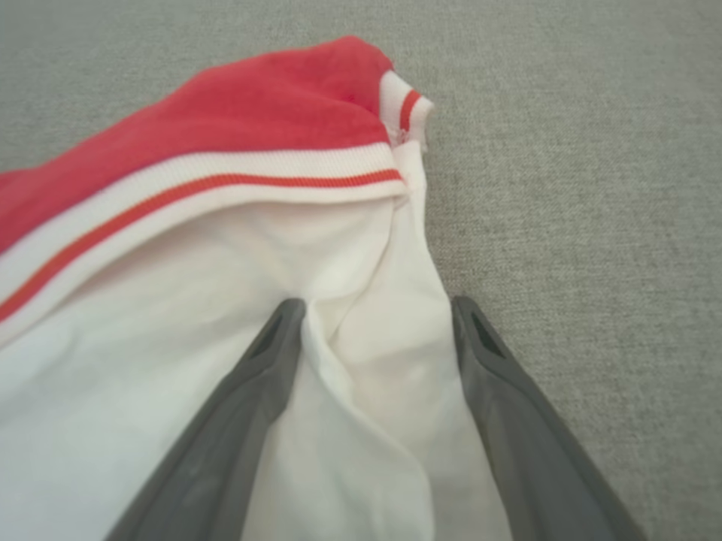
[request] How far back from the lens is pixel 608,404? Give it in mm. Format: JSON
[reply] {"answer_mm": 79}
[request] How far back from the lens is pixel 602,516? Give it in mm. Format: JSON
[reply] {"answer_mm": 48}
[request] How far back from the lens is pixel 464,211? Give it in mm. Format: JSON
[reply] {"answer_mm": 111}
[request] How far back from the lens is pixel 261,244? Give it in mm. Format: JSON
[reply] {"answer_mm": 104}
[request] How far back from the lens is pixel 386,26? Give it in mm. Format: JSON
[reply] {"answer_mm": 168}
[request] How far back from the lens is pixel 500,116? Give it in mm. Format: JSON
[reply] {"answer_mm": 129}
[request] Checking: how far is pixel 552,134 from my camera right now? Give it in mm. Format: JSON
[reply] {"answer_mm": 122}
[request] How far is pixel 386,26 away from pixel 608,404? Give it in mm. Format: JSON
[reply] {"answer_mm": 171}
